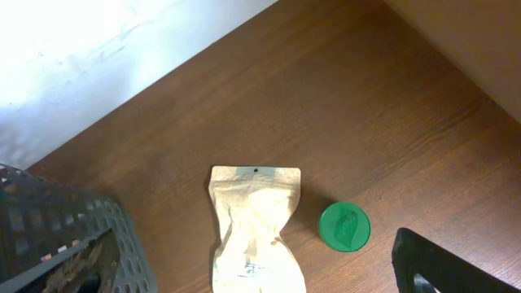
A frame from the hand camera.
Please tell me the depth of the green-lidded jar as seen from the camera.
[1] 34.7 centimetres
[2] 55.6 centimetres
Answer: [1]
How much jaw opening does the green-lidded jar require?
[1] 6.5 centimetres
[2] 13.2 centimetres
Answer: [1]
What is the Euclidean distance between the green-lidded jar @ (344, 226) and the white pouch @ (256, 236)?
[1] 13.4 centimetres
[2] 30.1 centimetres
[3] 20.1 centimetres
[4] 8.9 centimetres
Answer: [1]
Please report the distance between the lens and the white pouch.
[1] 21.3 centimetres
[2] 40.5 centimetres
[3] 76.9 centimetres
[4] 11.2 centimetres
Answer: [2]
